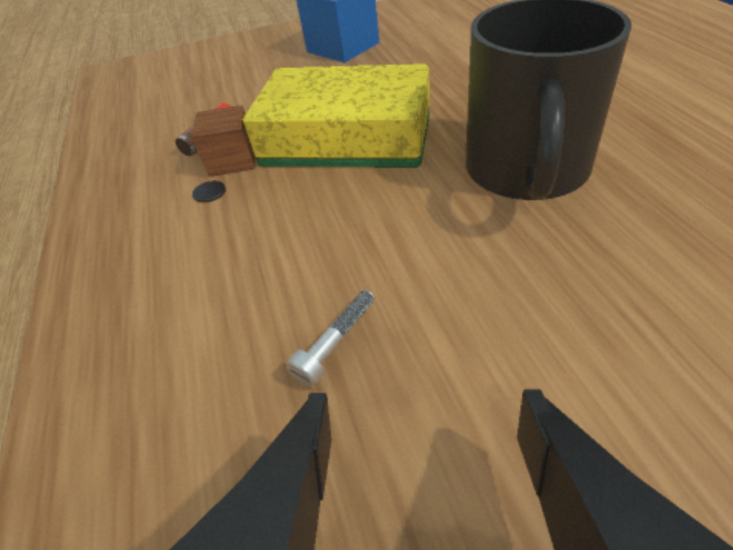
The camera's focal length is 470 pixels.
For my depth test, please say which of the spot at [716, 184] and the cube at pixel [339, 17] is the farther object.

The cube at pixel [339, 17].

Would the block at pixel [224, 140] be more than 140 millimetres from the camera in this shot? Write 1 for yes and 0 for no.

1

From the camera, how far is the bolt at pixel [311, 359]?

Approximately 190 millimetres.

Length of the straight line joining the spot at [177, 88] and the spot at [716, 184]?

Approximately 404 millimetres.

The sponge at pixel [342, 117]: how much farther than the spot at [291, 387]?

Approximately 85 millimetres.

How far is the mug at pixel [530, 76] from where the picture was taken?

Approximately 218 millimetres.

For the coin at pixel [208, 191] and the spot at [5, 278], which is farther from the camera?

The spot at [5, 278].

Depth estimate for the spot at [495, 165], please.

Approximately 260 millimetres.

